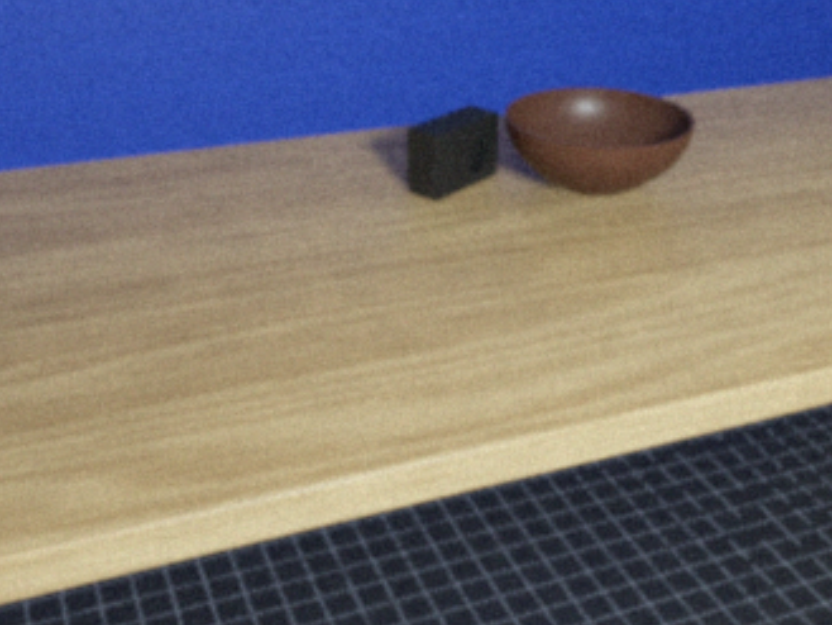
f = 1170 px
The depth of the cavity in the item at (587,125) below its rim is 6.1 cm.
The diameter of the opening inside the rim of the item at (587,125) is 16.7 cm.
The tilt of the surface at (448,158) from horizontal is 90 degrees.
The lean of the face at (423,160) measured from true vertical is 0 degrees.
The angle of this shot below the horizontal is 28 degrees.
